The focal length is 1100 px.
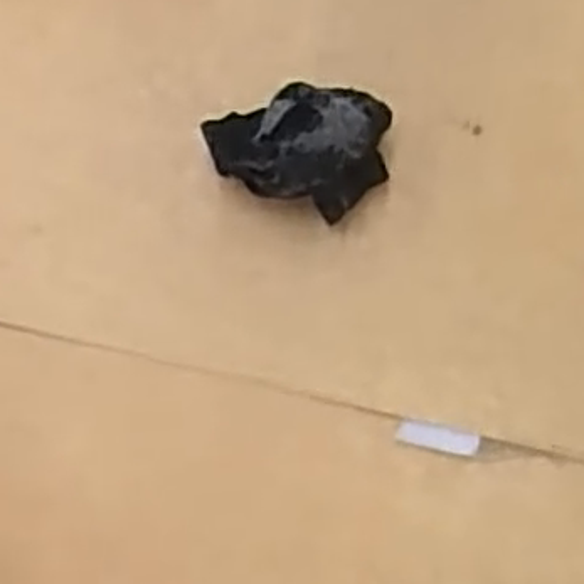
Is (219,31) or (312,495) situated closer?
(312,495)

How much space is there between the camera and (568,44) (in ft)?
1.518

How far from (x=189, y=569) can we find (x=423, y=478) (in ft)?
0.305

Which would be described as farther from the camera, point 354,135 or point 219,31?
point 219,31

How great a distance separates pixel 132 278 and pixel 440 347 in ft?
0.408

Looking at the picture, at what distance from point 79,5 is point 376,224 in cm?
15.9

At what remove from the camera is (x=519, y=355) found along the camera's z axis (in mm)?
429

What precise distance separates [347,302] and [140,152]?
105mm

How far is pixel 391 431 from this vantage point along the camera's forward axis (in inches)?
16.61

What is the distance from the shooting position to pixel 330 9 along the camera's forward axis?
464mm

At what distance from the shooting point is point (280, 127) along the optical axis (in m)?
0.411

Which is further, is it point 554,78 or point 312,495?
point 554,78

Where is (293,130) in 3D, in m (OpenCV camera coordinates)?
(0.001, -0.061, 0.412)

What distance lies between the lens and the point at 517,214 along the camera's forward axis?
0.445 m

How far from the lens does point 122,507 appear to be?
41.3 centimetres

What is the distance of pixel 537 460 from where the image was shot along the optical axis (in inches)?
16.55

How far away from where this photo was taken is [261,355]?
429 millimetres

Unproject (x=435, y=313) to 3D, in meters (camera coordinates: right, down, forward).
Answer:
(0.056, 0.008, 0.433)

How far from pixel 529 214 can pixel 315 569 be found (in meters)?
0.163

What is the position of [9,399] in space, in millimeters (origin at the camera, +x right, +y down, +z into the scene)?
(-109, 41, 423)

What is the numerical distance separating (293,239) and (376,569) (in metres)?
0.130
